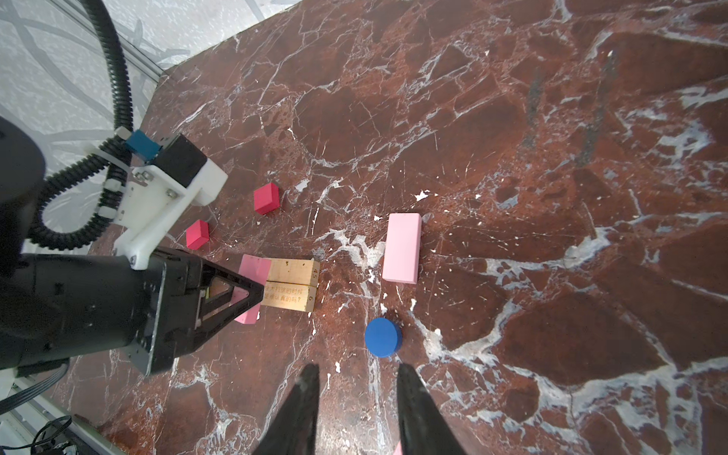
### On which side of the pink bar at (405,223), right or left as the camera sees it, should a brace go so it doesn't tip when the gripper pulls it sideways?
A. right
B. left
B

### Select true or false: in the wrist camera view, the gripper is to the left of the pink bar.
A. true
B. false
A

